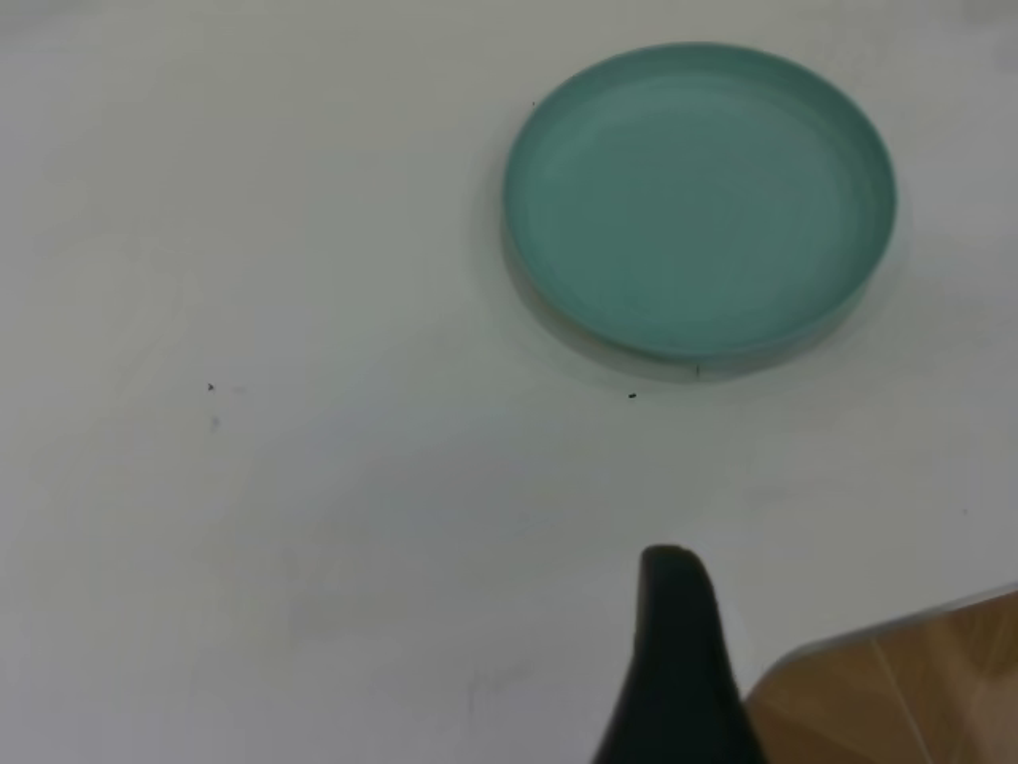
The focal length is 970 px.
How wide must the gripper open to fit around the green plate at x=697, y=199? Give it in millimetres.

The breadth of the green plate at x=697, y=199 is about 198 millimetres.

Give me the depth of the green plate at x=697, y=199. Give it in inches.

The green plate at x=697, y=199 sits 20.6 inches from the camera.

